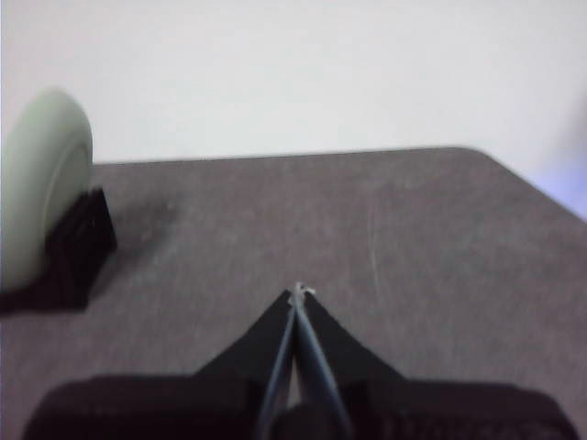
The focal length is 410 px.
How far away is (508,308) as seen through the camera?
39.2 cm

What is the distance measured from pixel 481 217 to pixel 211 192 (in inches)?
15.22

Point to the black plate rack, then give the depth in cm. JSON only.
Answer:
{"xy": [78, 248], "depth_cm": 39.7}

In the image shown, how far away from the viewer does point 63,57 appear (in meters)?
0.675

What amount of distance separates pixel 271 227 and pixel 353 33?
381 mm

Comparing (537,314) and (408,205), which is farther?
(408,205)

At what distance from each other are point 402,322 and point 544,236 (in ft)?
0.817

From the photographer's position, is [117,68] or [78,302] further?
[117,68]

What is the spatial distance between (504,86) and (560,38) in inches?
4.57

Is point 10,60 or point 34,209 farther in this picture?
point 10,60

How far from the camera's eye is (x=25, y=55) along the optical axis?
2.193ft

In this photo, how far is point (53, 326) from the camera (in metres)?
0.375

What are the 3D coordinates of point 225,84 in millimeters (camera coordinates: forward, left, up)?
(716, 131, 232)

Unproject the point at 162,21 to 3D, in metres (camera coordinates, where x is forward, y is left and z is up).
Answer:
(0.663, 0.220, 0.315)

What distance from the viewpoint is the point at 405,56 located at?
2.352 ft

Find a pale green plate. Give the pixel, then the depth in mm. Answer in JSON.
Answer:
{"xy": [41, 183], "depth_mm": 333}

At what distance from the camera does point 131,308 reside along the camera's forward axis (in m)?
0.397

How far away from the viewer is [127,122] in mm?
732

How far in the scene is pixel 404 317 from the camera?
382 mm
